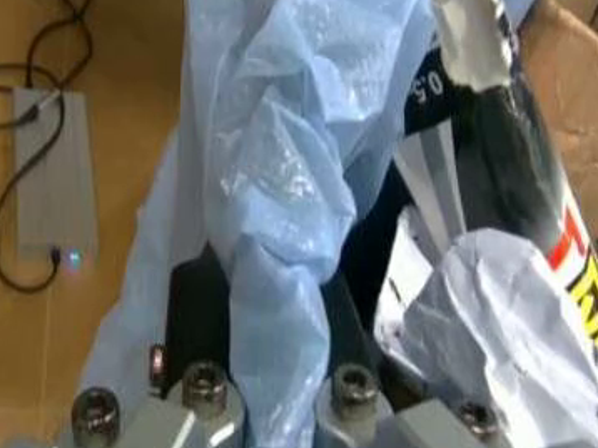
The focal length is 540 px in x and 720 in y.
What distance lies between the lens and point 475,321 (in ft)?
0.354

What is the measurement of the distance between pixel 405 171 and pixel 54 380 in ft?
2.664

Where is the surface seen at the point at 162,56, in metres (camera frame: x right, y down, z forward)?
(-0.309, -0.286, 1.206)

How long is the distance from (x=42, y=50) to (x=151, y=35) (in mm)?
252

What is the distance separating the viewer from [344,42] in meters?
0.100

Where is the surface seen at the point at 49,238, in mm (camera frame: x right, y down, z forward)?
(-425, 17, 868)

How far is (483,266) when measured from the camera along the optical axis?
11.1 centimetres

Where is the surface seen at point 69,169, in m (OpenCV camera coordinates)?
(-0.418, -0.075, 0.938)

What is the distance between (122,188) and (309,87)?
0.977 metres

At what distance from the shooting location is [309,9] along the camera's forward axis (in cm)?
9.9

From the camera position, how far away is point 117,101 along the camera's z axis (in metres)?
1.092

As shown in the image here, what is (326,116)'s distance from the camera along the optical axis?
9.7cm

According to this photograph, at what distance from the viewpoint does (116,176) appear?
1016 millimetres

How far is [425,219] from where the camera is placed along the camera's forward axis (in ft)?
0.439

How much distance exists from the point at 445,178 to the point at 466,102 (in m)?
0.013

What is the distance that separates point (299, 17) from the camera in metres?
0.097
